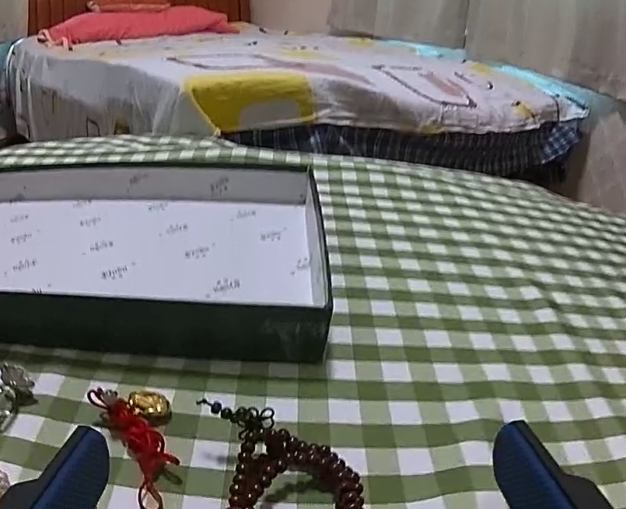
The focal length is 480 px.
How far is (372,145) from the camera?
873mm

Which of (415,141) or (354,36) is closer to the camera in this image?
(415,141)

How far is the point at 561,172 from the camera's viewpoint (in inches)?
61.65

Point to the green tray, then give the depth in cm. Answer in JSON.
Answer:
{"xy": [96, 320], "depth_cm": 22.0}

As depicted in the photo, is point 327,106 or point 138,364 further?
point 327,106

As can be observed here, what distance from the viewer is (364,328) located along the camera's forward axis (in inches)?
10.53

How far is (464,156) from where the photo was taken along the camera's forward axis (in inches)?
42.80

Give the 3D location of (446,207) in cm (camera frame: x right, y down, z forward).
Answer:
(13.0, -4.7, 45.2)

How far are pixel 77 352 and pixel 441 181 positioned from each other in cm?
41.2

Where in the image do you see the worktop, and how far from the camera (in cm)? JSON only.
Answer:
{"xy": [508, 310], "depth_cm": 29.9}

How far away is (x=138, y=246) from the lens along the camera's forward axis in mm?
328

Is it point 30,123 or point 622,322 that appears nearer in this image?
point 622,322

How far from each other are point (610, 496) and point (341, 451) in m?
0.13

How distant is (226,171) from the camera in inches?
15.78

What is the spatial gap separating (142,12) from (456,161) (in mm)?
1780

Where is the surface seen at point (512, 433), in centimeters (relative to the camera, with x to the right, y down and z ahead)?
(4.8, 4.2, 10.2)

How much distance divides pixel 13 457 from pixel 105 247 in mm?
188

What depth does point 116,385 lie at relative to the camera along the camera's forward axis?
0.21 metres

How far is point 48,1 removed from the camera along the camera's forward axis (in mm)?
1972
